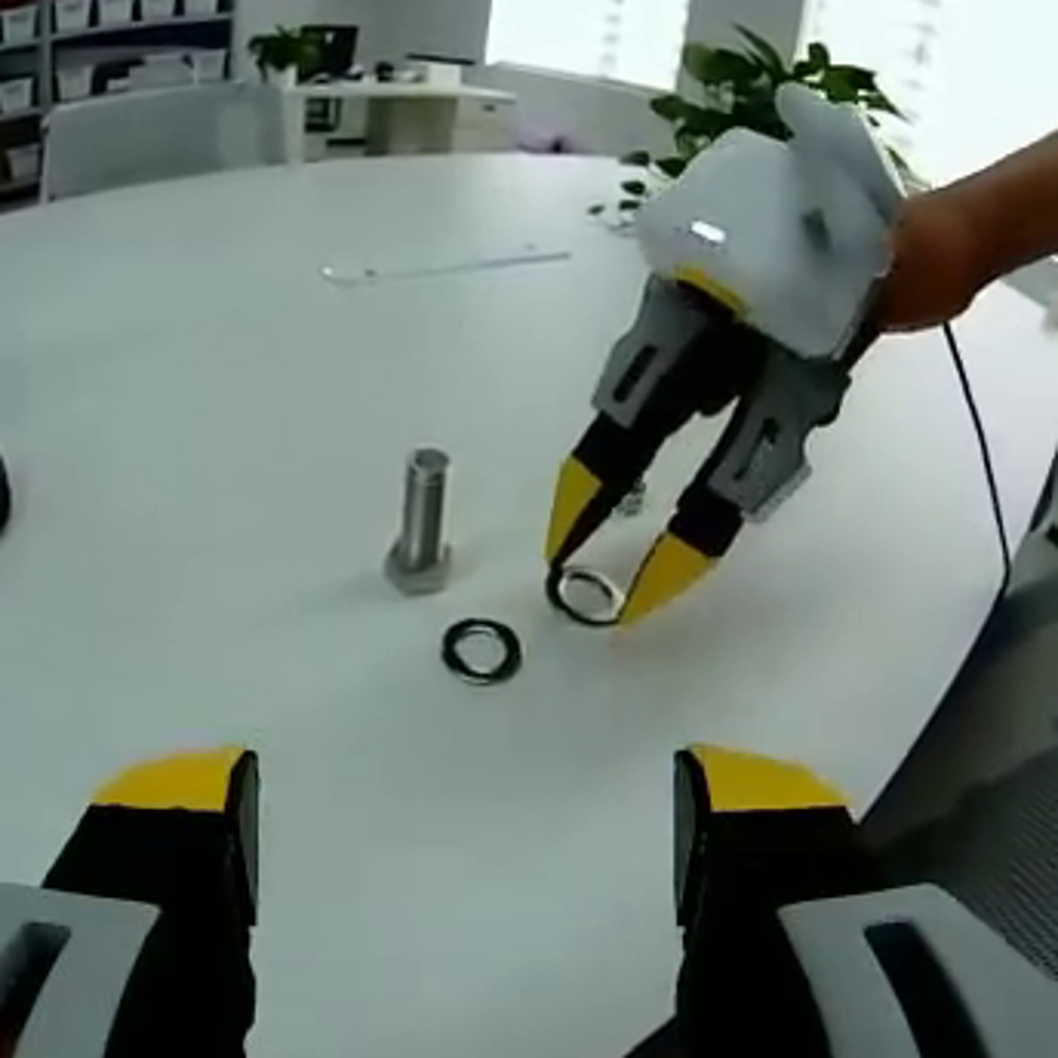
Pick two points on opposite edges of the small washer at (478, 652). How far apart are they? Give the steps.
True size ~ 3.5 cm
Opposite edges: (441, 652), (521, 652)
Apparent size = 521 - 441 = 80 px
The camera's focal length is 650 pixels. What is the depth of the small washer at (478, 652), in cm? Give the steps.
Distance = focal length * true size / apparent size = 650 * 3.5 / 80 = 28.4 cm
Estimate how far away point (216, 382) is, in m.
0.442
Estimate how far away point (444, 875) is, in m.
0.198
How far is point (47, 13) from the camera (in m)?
2.852
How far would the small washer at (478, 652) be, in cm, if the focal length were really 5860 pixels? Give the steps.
Distance = focal length * true size / apparent size = 5860 * 3.5 / 80 = 256.4 cm
